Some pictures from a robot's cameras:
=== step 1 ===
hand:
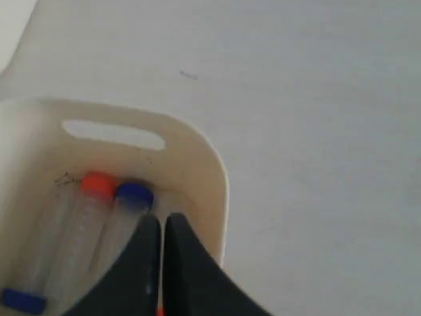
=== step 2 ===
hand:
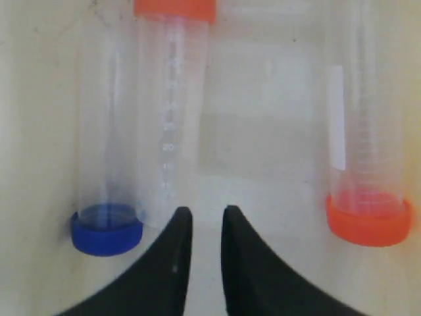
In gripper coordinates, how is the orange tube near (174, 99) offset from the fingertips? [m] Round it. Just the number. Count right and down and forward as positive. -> [-0.02, -0.04, 0.06]
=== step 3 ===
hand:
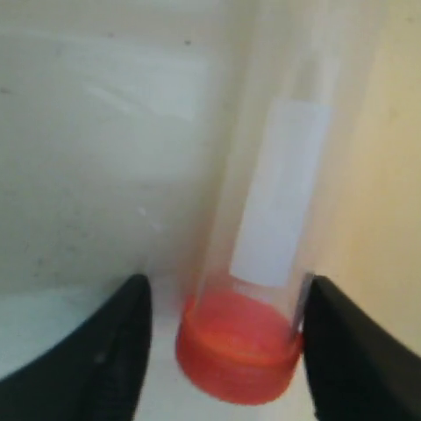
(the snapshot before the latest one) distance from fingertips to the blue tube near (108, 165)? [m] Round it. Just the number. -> 0.08
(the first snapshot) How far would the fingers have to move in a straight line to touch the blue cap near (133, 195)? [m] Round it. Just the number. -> 0.23
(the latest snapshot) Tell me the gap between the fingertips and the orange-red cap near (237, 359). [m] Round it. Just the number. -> 0.02
